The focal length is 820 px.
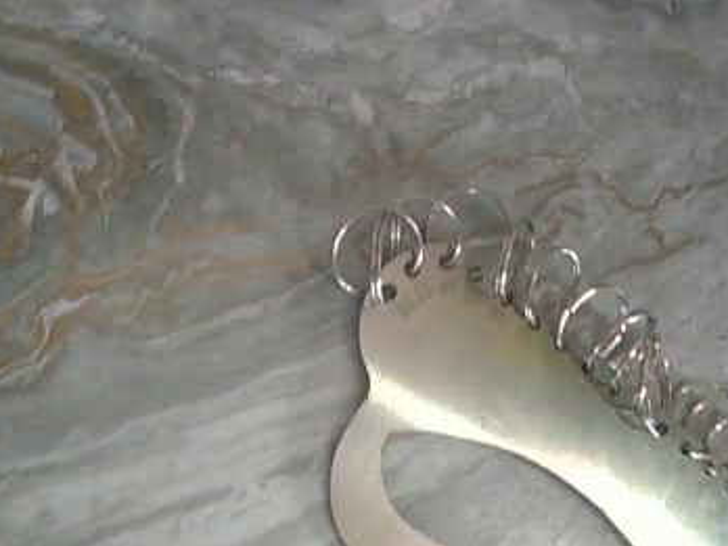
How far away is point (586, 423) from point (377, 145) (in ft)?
0.302

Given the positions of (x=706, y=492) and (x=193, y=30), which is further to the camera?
(x=706, y=492)

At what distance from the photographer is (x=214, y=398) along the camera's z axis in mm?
181

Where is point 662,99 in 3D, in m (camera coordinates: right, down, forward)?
(0.091, -0.053, 0.247)

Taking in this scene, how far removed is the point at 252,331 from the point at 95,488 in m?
0.046

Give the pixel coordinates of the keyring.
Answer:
(519, 463)

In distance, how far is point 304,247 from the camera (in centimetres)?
19.5

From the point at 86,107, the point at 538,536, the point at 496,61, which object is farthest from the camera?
the point at 496,61

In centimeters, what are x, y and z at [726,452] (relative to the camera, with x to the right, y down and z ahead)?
(10.7, 5.3, 23.2)

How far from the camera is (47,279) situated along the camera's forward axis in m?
0.173

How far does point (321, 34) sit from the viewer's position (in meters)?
0.207

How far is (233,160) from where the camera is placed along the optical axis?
0.193 m

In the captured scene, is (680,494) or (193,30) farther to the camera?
(680,494)

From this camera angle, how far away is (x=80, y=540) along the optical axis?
0.545ft

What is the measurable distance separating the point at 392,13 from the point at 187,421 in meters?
0.115

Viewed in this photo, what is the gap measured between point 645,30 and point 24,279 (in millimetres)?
189

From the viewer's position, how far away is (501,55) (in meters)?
0.227

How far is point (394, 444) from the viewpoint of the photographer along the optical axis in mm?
195
